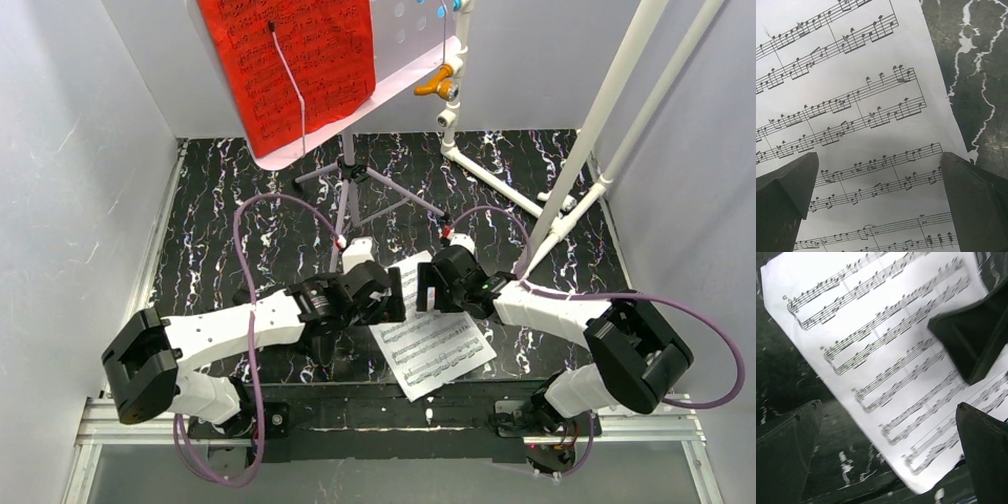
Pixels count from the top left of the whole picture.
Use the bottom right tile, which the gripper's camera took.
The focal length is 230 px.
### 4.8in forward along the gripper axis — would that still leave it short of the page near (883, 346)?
Nope.

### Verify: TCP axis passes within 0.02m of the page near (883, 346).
Nope.

